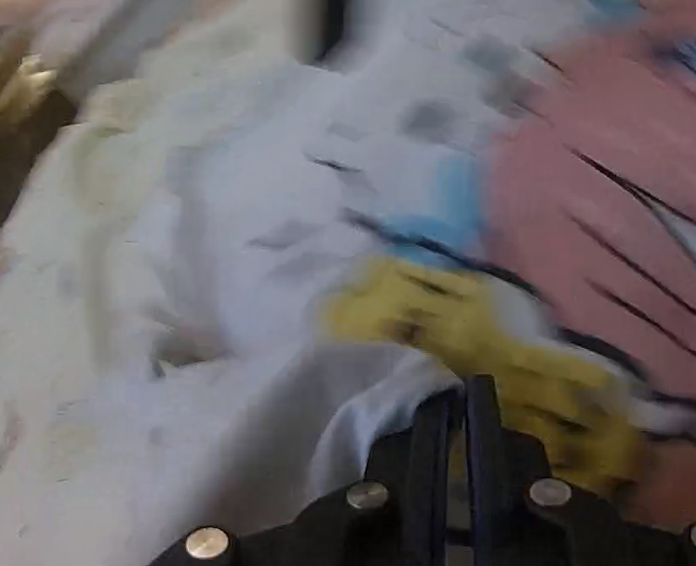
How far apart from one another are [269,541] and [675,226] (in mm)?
148

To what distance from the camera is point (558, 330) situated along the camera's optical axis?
0.502 ft

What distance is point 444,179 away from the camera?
21.6 centimetres

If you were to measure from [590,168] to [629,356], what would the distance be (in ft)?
0.25

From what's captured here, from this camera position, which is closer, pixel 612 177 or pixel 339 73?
pixel 612 177

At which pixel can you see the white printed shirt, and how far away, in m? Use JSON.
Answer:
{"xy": [619, 184], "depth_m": 0.163}

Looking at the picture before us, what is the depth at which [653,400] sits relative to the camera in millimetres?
125

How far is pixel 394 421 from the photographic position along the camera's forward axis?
109mm

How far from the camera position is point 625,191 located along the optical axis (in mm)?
161

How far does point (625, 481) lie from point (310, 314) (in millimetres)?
146

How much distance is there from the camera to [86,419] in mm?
292

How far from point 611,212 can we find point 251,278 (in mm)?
175

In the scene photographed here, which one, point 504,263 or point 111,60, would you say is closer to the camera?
point 504,263

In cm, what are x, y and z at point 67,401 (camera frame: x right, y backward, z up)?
(-19.7, -31.7, -8.3)

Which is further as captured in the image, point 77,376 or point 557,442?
point 77,376

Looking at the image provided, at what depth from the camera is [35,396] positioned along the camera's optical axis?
34.9cm

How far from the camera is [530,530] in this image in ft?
0.24

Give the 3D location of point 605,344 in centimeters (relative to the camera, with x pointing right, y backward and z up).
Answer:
(7.6, -14.2, -1.9)
